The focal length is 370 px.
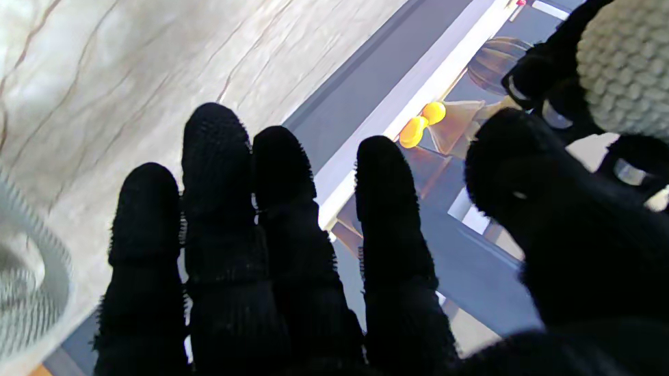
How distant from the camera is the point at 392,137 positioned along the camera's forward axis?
50.1 centimetres

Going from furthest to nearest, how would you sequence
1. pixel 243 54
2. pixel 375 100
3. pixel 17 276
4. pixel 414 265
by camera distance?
pixel 375 100, pixel 243 54, pixel 17 276, pixel 414 265

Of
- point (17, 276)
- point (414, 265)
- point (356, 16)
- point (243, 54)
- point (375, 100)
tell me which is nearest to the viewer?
point (414, 265)

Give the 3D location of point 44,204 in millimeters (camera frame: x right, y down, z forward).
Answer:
(-184, 11, 225)

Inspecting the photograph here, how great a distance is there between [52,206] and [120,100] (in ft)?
0.274

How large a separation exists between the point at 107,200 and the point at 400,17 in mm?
532

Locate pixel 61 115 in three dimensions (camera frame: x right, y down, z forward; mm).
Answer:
(-149, -40, 192)

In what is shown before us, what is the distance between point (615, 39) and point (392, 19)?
0.549m

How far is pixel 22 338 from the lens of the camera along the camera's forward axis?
19.8 centimetres

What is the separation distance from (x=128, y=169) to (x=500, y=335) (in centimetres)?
38.4

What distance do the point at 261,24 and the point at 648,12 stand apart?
0.260 meters

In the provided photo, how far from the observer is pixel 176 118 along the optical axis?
28.7cm

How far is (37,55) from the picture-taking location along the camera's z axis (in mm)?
158

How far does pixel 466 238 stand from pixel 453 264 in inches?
1.43

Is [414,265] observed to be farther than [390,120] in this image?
No

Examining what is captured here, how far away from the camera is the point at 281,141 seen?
102mm

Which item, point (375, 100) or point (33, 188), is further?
point (375, 100)

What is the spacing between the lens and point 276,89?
0.410 m

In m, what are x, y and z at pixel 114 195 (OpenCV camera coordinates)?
(-0.172, 0.006, 0.282)

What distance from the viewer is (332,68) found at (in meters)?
0.530

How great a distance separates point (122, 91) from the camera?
21.8cm

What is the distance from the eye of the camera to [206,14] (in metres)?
0.236
